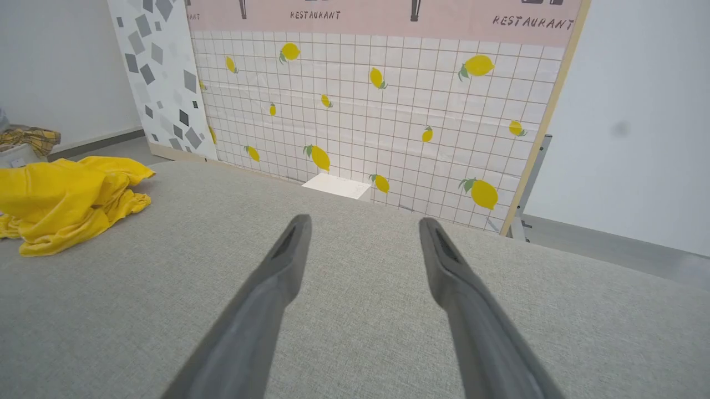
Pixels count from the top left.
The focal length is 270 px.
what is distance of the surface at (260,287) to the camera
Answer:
72mm
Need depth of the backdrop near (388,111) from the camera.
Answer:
838mm
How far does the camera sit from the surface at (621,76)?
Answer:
702mm
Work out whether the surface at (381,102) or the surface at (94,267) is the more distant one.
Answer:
The surface at (381,102)
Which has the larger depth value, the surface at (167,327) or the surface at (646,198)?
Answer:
The surface at (646,198)
